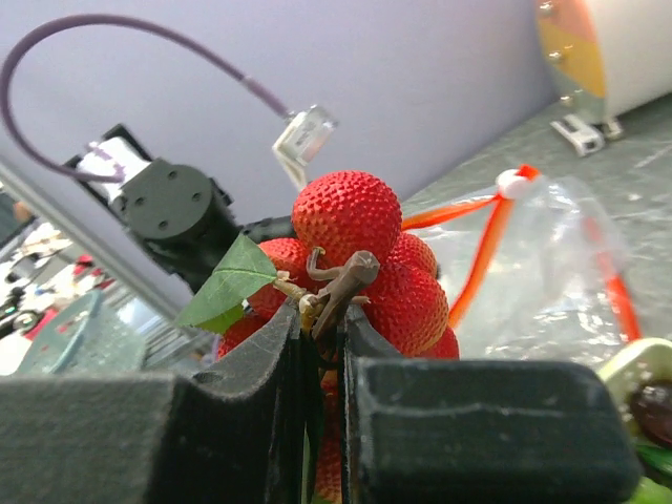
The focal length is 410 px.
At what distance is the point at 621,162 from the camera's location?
598 mm

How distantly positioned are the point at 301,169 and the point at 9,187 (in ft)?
2.064

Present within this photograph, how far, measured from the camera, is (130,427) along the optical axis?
0.100 feet

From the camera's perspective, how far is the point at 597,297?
46.4 centimetres

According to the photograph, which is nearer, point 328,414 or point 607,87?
point 328,414

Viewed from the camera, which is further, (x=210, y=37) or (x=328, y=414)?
(x=210, y=37)

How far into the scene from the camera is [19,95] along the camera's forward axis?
632 mm

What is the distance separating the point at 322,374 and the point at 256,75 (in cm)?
67.8

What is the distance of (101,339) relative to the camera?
821 mm

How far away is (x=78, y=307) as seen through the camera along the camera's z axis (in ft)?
3.013

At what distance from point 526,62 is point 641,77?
27.8cm

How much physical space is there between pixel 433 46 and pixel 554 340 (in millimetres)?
550

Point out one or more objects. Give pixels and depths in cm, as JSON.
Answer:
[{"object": "green leaf", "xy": [226, 286], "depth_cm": 13.5}]

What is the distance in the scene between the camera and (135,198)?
0.862 feet

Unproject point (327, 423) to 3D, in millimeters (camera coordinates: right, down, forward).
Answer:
(-5, 52, 122)

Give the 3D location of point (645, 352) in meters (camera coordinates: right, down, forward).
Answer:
(0.239, 0.082, 0.324)

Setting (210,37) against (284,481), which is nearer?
(284,481)

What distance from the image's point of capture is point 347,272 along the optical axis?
4.53 inches
